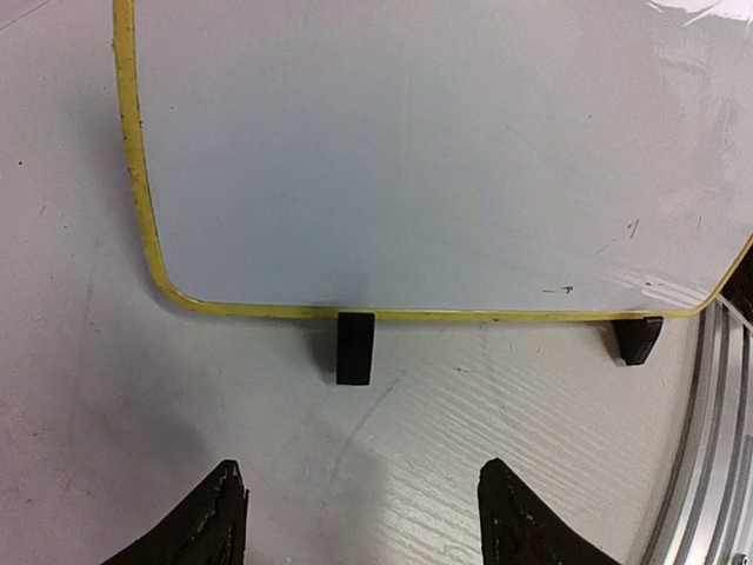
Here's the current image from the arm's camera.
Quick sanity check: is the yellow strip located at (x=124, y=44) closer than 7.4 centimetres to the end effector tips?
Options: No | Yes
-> No
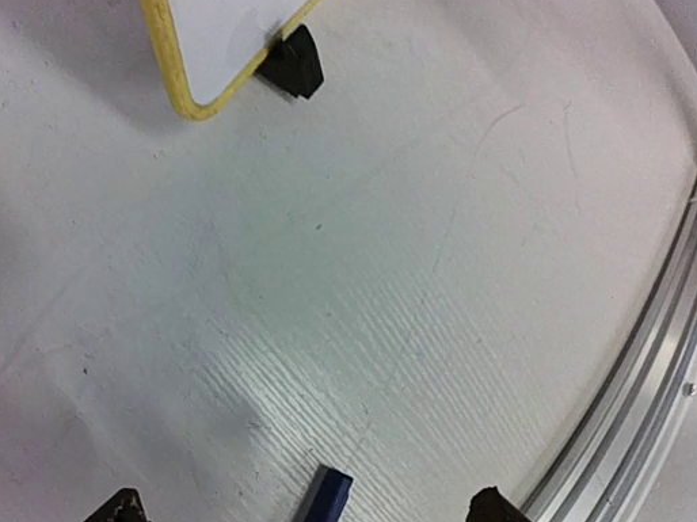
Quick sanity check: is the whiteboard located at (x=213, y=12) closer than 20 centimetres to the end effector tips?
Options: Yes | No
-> Yes
